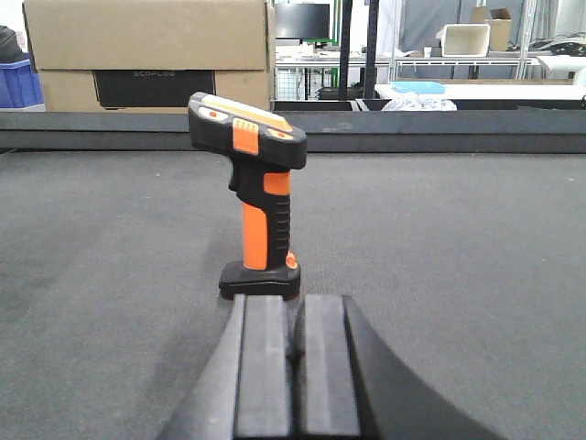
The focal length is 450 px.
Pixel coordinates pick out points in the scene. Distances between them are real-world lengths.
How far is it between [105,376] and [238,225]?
0.29 m

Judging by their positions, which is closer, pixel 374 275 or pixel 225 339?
pixel 225 339

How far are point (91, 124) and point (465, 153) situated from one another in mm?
786

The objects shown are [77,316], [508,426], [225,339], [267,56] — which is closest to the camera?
[225,339]

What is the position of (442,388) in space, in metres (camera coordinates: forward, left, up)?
(0.319, -0.105, -0.129)

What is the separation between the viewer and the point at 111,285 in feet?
1.47

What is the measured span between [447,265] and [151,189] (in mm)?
476

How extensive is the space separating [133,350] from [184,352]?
0.134 ft

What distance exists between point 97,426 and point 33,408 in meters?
0.05

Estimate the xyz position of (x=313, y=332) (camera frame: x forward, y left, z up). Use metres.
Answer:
(0.096, -0.004, -0.027)

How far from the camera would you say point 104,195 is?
70.3 cm

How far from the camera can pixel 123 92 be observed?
37.92 inches

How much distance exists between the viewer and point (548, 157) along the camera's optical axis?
0.89 m

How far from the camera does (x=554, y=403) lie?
0.998 ft

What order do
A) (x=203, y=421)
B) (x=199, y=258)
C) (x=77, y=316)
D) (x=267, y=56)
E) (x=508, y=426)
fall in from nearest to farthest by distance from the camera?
1. (x=203, y=421)
2. (x=508, y=426)
3. (x=77, y=316)
4. (x=199, y=258)
5. (x=267, y=56)

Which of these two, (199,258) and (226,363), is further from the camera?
(199,258)

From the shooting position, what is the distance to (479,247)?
52.5cm

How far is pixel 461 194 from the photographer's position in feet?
2.28

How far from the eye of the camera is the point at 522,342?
1.196ft

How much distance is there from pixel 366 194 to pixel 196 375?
1.440ft

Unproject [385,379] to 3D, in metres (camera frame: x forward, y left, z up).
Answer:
(0.081, -0.016, -0.031)

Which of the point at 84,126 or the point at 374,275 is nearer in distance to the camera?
the point at 374,275

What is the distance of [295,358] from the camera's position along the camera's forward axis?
9.0 cm
